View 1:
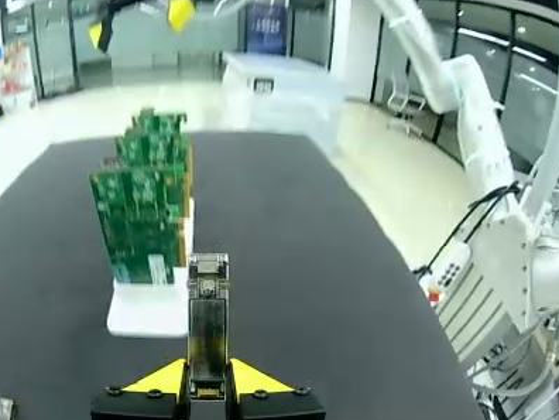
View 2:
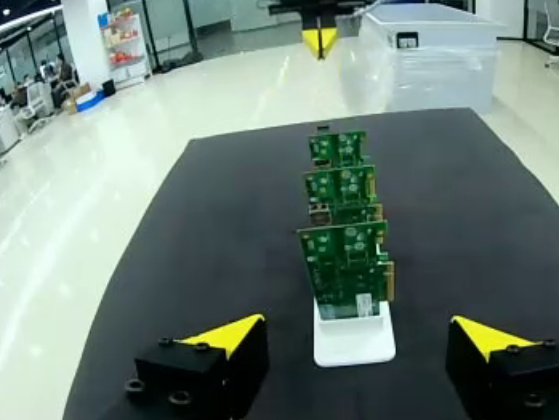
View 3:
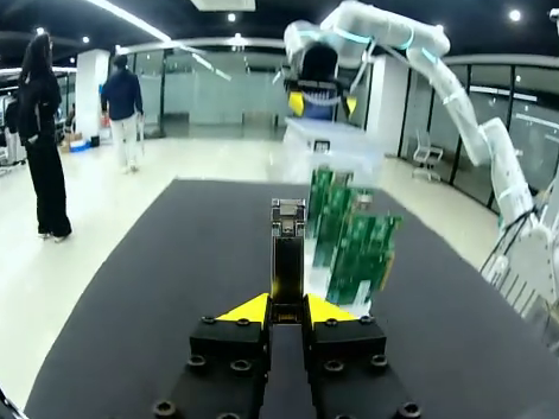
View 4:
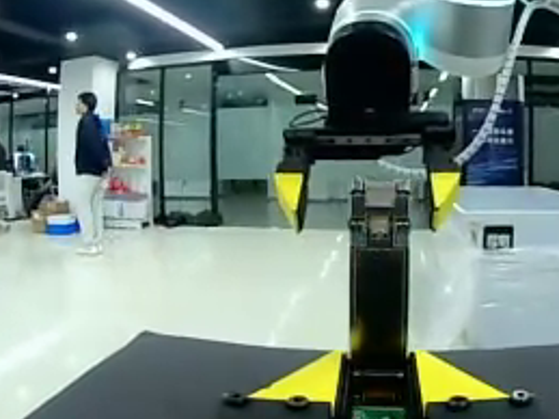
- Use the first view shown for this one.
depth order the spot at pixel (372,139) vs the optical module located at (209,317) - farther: The spot at pixel (372,139).
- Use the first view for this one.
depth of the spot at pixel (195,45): 472 cm.
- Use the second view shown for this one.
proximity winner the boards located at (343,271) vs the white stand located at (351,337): The boards.
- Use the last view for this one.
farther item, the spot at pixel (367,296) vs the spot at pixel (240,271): The spot at pixel (240,271).
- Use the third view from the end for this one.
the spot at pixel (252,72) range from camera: 424 cm.
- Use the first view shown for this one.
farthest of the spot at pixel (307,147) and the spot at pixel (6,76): The spot at pixel (6,76).
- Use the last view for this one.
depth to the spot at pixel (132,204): 605 cm.
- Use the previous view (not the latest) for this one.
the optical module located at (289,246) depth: 12 cm.
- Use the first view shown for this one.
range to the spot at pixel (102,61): 436 cm.
